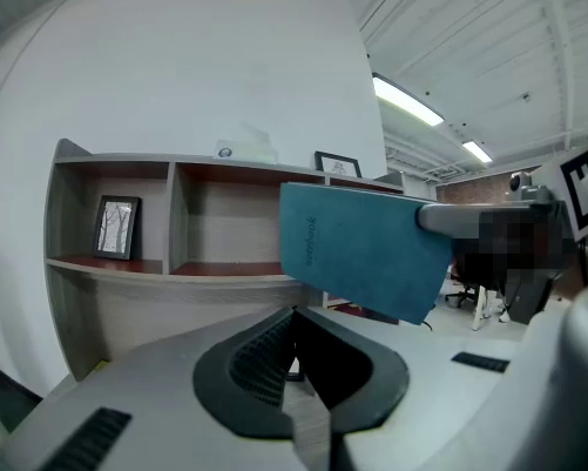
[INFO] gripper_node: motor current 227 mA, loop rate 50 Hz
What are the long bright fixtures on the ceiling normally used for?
They are used to light the room.
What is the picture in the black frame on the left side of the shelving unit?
Bare trees in black and white
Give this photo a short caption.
Robot workspace with desk and shelves
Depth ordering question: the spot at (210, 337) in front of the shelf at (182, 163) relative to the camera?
yes
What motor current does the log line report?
The log line reports a motor current of 227 mA.
